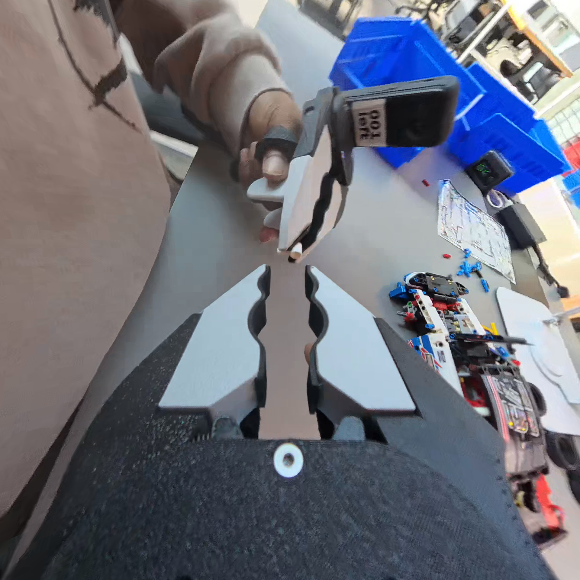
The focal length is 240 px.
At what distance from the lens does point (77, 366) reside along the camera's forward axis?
149mm

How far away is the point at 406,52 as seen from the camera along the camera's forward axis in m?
0.540

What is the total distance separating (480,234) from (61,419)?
2.129 ft

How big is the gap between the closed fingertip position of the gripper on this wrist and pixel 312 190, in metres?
0.054

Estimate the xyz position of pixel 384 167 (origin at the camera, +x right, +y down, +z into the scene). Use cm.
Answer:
(17.1, -22.2, 44.0)

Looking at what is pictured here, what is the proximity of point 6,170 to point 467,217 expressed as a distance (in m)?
0.626

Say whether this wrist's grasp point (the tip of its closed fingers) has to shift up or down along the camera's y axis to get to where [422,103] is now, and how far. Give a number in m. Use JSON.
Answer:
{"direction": "up", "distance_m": 0.127}

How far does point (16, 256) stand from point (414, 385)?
168 mm

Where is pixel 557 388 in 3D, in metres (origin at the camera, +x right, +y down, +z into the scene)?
(0.425, 0.156, 0.386)

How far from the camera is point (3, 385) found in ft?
0.363

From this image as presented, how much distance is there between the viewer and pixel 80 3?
0.445 feet

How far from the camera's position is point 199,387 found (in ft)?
0.223

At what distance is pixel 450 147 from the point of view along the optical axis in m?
0.578

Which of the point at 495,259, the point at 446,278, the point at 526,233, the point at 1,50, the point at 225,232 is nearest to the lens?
the point at 1,50

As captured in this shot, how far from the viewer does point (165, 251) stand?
228mm

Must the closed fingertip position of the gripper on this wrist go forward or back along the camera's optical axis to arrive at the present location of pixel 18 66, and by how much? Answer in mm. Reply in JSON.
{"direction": "back", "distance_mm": 48}

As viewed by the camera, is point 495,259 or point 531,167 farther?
point 531,167

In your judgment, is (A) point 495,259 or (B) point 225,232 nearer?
(B) point 225,232

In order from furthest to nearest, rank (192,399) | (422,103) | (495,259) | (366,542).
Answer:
(495,259) > (422,103) > (192,399) > (366,542)

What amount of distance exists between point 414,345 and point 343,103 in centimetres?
25.4

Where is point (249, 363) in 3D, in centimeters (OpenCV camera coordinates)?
(-1.2, 2.3, 7.5)

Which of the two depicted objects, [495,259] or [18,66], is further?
[495,259]

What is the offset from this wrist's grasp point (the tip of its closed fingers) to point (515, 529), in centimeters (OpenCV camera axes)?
(4.1, 5.8, -10.9)

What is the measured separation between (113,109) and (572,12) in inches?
133.04

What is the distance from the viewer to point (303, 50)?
1.562 ft

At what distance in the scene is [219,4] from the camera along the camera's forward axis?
0.221m
